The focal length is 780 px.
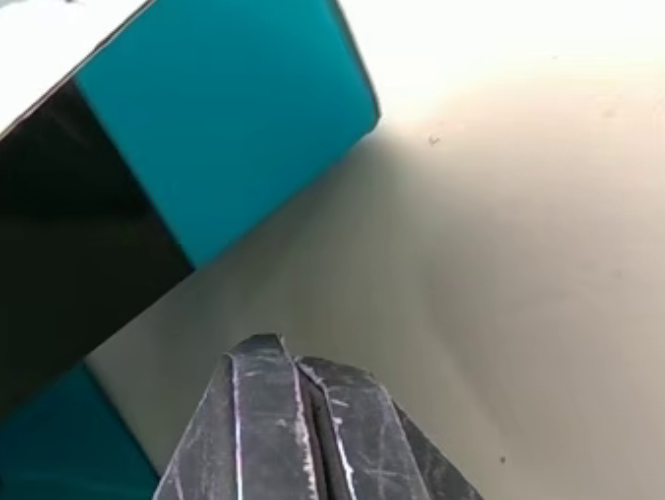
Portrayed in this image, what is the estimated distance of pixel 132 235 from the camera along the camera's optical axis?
3.46 inches

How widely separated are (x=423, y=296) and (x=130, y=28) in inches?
2.30

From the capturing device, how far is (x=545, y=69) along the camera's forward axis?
0.386 ft

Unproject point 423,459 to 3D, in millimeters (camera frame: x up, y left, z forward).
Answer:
(-19, -8, 72)

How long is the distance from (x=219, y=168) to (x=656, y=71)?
0.197 ft

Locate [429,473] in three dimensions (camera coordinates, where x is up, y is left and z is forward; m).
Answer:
(-0.020, -0.009, 0.071)

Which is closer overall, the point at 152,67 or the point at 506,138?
the point at 152,67

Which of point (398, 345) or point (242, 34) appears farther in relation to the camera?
point (398, 345)

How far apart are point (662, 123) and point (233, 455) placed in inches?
2.87

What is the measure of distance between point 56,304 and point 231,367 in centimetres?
2.4

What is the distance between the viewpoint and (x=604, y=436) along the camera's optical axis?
99 millimetres

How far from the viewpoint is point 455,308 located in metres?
0.113

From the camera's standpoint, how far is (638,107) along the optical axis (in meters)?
0.110

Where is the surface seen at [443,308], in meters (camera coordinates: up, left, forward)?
(-0.008, -0.016, 0.114)

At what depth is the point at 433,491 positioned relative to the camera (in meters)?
0.068

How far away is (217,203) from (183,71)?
1.6 centimetres

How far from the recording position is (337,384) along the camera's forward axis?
0.078 metres

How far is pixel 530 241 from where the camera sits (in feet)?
0.363

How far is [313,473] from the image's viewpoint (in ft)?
0.214

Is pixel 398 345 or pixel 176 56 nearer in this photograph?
pixel 176 56
